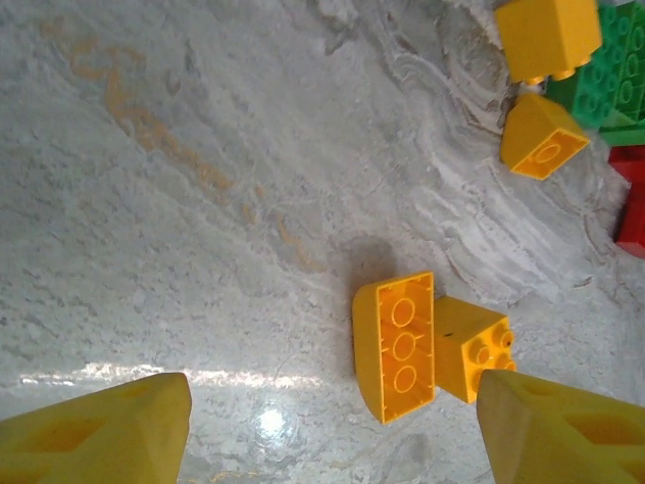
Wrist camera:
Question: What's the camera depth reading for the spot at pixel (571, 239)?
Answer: 271 millimeters.

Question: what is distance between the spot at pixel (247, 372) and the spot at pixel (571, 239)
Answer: 235 millimeters.

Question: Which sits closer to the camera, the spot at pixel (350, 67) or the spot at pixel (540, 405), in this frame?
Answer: The spot at pixel (540, 405).

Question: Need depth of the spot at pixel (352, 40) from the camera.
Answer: 165 millimeters.

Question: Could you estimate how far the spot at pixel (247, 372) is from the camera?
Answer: 163 millimeters.

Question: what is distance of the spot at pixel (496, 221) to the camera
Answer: 228 millimeters.

